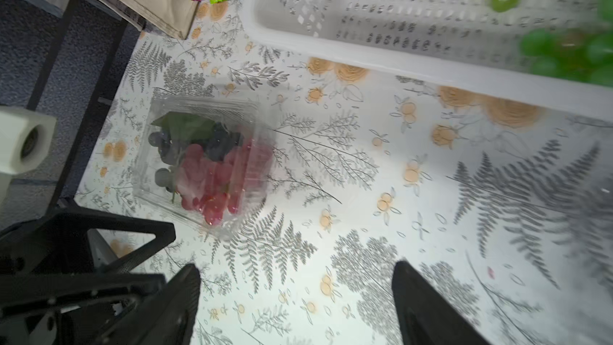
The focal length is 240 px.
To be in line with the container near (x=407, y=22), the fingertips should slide 11.6 cm to the right.
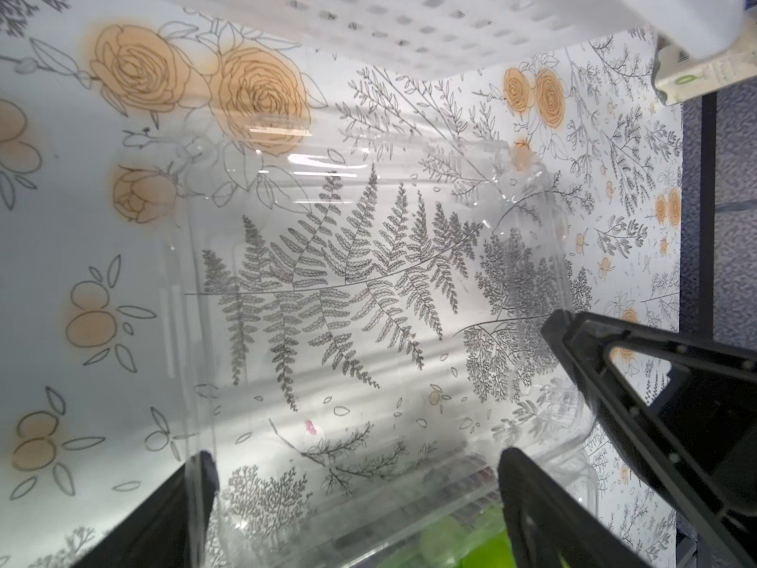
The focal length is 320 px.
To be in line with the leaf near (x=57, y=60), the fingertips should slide 9.1 cm to the left.
